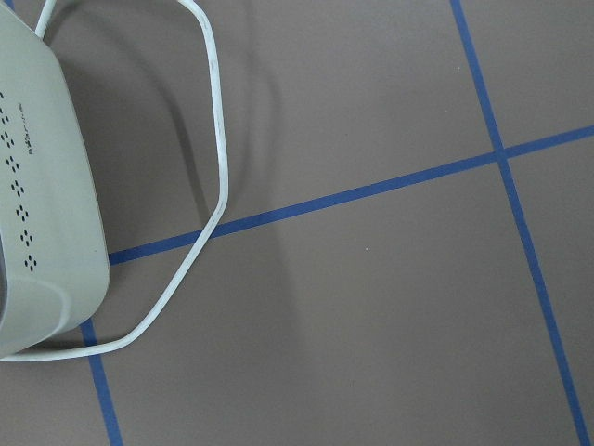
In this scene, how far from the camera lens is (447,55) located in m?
0.412

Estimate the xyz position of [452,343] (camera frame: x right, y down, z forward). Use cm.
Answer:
(14.2, 10.8, 39.4)

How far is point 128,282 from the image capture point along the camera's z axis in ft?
1.212

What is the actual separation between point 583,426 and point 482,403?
0.338 ft

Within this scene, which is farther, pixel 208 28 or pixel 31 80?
pixel 208 28

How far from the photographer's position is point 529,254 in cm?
40.7

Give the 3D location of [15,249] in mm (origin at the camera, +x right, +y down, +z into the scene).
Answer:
(-139, 12, 212)

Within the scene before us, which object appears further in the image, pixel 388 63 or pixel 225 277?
pixel 388 63

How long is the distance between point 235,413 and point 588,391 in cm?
33.0

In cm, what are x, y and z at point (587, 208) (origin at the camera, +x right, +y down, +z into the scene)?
(28.1, -1.6, 41.6)

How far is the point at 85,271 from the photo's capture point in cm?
29.9

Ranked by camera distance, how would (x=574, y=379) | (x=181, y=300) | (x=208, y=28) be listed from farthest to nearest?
(x=574, y=379)
(x=181, y=300)
(x=208, y=28)

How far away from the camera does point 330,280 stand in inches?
15.22

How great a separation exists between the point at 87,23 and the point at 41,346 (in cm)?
28.2

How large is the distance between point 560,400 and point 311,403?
0.234 m

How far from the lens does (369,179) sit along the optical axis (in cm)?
39.6

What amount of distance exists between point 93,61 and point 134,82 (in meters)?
0.039

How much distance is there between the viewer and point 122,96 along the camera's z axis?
0.379 m

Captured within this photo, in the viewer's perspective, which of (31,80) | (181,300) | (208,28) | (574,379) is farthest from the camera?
(574,379)

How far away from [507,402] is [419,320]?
11.3 cm

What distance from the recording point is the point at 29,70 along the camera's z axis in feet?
0.920

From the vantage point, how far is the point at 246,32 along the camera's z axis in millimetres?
394

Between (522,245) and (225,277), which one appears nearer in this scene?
(225,277)
